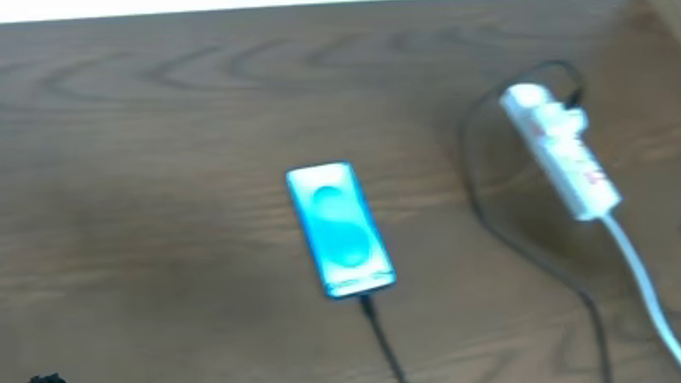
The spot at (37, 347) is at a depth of 46.7cm.
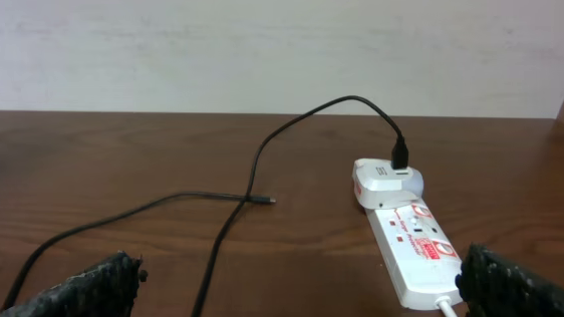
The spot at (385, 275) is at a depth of 30.2cm.
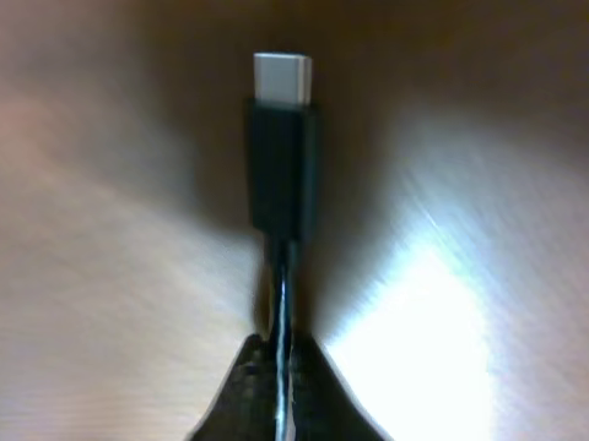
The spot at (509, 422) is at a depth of 10.6cm.
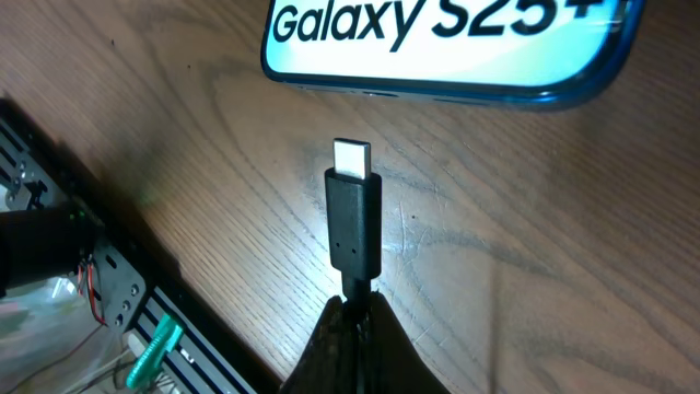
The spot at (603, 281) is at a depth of 19.7cm.
